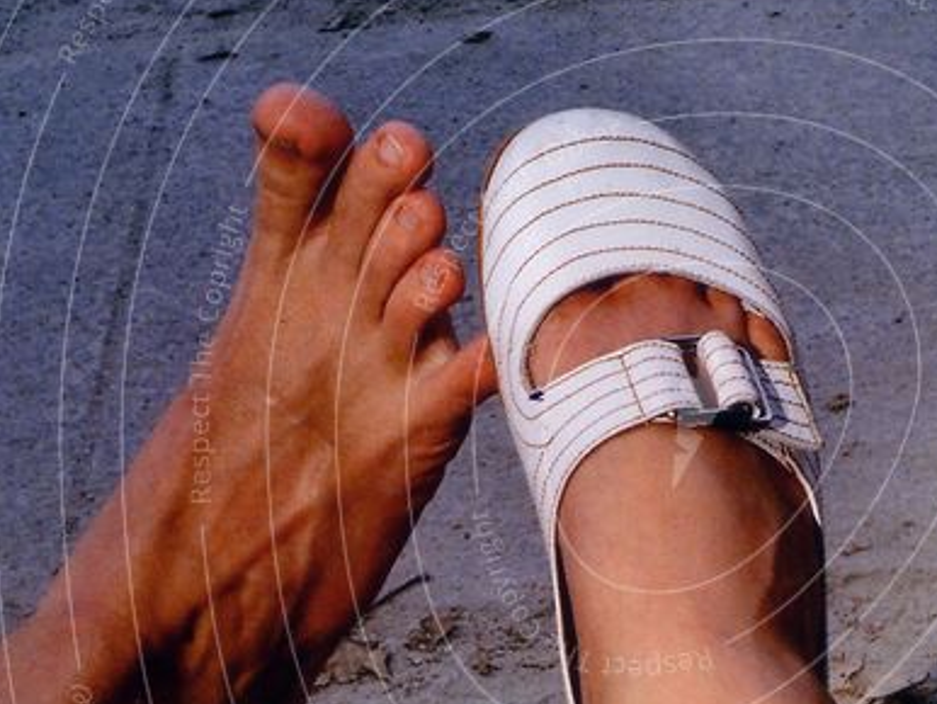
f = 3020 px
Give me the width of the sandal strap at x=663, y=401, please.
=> 2.4 centimeters
